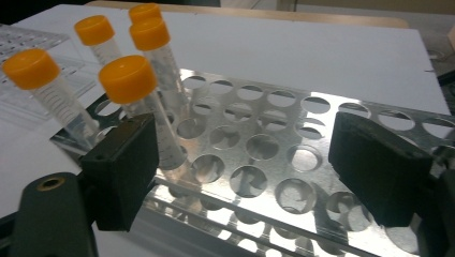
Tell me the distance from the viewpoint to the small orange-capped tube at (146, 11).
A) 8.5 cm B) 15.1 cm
B
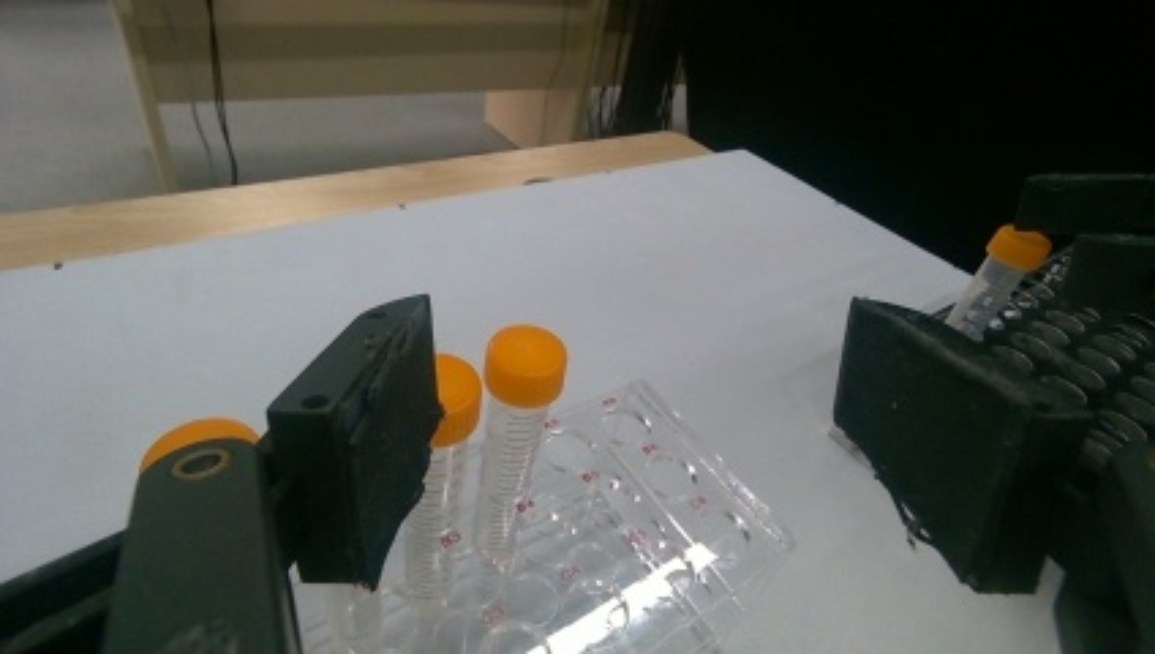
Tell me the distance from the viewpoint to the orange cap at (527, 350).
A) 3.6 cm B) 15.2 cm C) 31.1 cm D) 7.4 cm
B
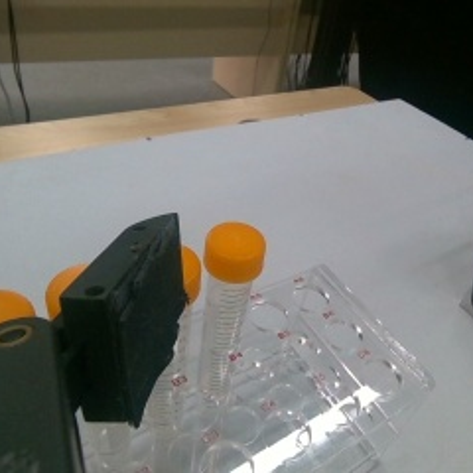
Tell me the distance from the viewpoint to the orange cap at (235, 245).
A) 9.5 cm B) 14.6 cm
B
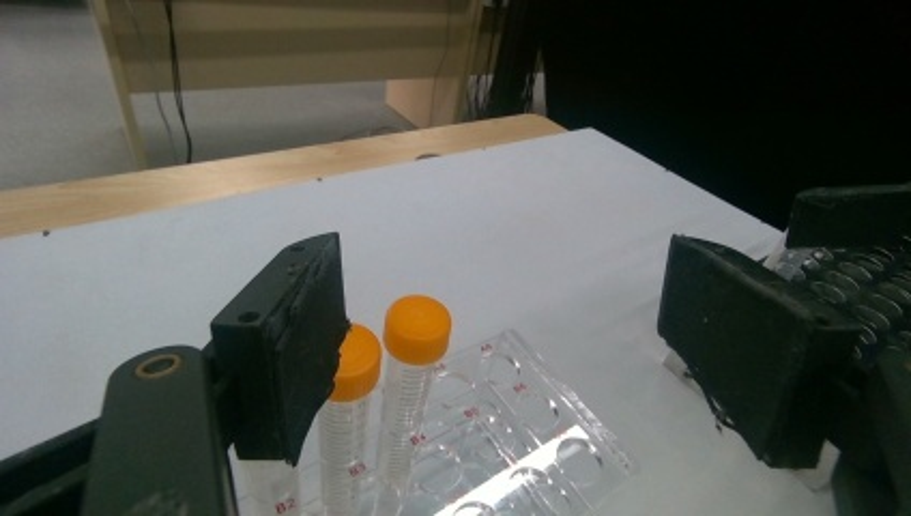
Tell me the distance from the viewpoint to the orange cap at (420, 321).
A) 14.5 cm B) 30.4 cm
A
